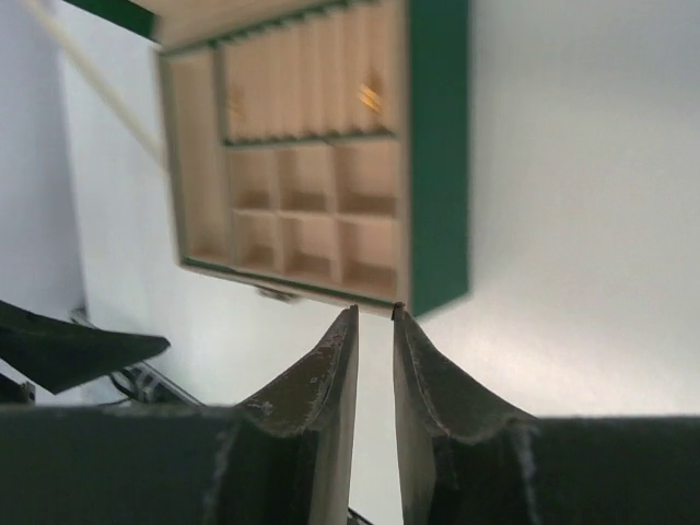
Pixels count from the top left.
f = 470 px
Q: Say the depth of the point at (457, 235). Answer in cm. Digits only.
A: 26.1
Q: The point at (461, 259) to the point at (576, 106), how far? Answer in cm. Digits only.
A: 9.8
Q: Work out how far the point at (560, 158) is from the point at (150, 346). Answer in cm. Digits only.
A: 27.9
